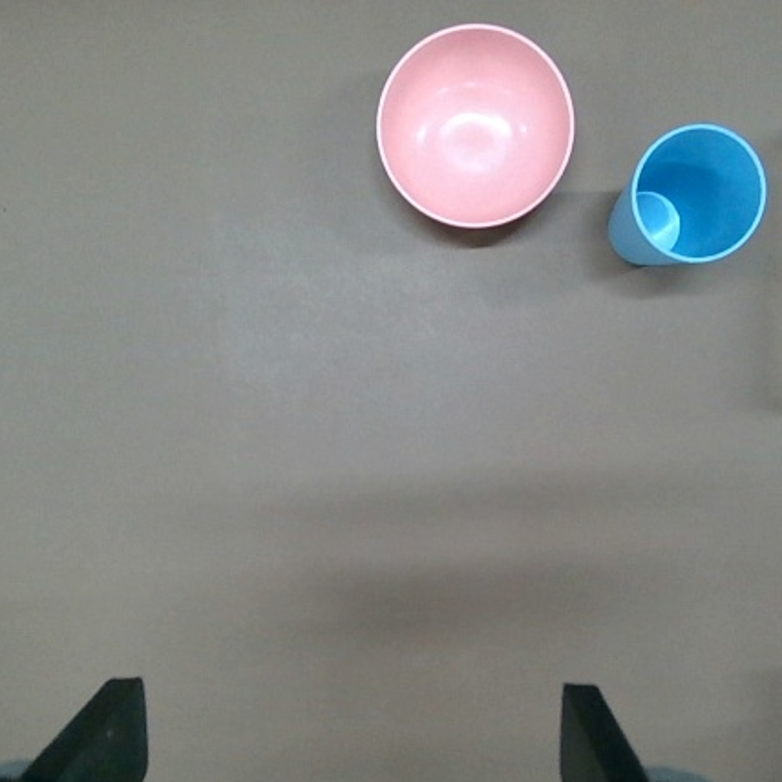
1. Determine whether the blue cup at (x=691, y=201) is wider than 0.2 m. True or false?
false
